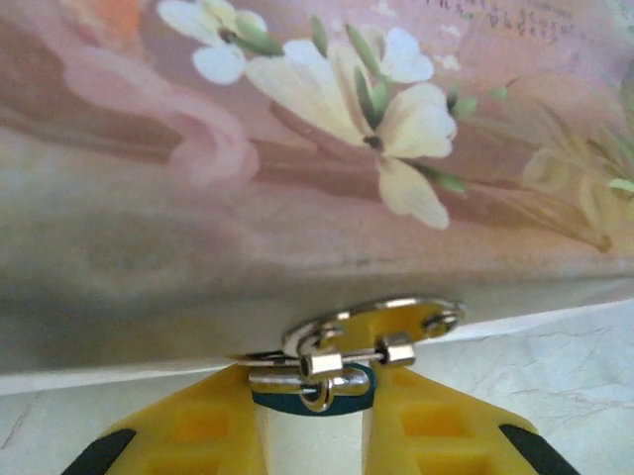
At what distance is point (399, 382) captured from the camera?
0.079 metres

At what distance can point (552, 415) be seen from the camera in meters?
0.167

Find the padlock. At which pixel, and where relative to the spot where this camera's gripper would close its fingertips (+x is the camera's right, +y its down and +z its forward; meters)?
[339,401], offset (0.005, -0.001, -0.011)

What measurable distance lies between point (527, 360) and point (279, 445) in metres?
0.119

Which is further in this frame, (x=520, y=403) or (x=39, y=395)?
(x=520, y=403)

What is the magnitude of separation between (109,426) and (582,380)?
0.199 meters

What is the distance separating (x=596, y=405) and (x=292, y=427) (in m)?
0.151

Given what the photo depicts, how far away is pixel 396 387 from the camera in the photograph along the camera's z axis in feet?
0.254

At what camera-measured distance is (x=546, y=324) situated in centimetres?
18.4

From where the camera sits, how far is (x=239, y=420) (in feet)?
0.219

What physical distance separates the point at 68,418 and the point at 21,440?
11 millimetres

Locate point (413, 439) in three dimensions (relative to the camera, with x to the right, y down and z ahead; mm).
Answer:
(16, 32, 61)

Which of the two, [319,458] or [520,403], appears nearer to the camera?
[319,458]

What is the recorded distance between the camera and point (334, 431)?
128 millimetres

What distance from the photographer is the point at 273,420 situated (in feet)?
0.400

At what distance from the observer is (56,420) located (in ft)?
0.331

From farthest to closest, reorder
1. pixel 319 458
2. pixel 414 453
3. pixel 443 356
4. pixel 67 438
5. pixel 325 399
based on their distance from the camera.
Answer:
pixel 443 356, pixel 319 458, pixel 67 438, pixel 325 399, pixel 414 453

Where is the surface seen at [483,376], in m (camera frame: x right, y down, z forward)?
(0.071, 0.057, 0.160)
